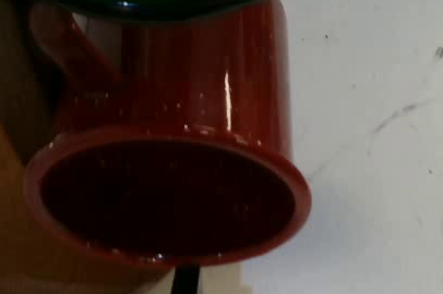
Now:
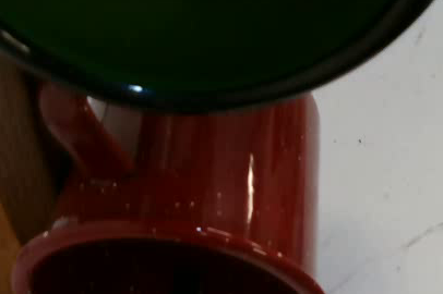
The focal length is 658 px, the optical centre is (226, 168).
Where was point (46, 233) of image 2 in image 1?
[51, 144]
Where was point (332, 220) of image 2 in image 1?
[306, 114]
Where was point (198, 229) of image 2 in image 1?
[185, 127]
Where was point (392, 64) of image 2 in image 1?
out of view
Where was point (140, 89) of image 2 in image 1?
[127, 4]
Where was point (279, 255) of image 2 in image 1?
[259, 143]
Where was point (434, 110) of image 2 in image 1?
[395, 0]
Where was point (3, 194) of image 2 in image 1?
[2, 115]
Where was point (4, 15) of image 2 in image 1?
out of view
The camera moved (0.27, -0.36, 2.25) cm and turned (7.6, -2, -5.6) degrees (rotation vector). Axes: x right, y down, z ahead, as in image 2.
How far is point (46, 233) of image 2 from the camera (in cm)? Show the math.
Same point in image 1: (51, 144)
Lens distortion: small
With the camera's turn undone = (51, 144) rotated by (-7.6, 2, 5.6) degrees = (74, 215)
Parallax in x = 74 - 46 = 28 px
Pixels from centre = 74 - 226 = -152 px
Depth = (focal length * move right - pixels from centre * move ahead) / parallax = (658 * 0.27 - (-152) * 2.25) / 28 = (177.66 - (-342)) / 28 = 519.66 / 28 = 18.6 cm
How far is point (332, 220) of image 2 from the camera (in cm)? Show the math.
Same point in image 1: (306, 114)
Lens distortion: small
With the camera's turn undone = (306, 114) rotated by (-7.6, 2, 5.6) degrees = (330, 210)
Parallax in y = 210 - 220 = -10 px
Pixels from centre = 210 - 168 = 42 px
Depth = (focal length * move down - pixels from centre * move ahead) / parallax = (658 * (-0.36) - 42 * 2.25) / (-10) = (-236.88 - 94.5) / (-10) = -331.38 / (-10) = 33.1 cm
